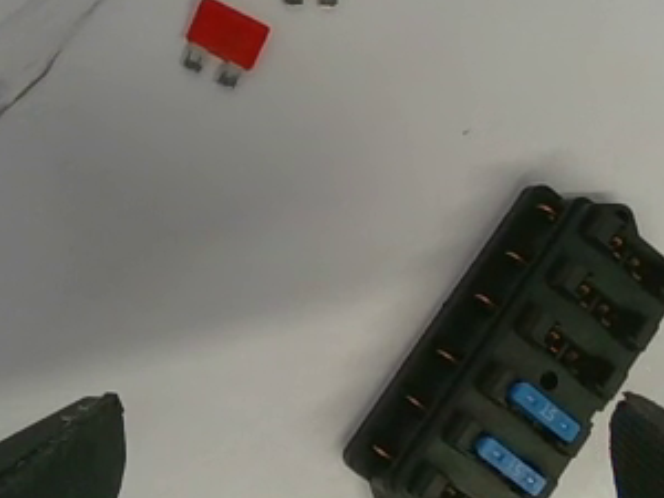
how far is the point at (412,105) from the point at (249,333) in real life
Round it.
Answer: That's roughly 0.08 meters.
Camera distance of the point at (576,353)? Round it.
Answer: The camera is 0.22 meters from the point at (576,353).
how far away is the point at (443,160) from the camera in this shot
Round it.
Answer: 0.24 meters.
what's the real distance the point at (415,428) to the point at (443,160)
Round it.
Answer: Somewhere around 0.07 meters.
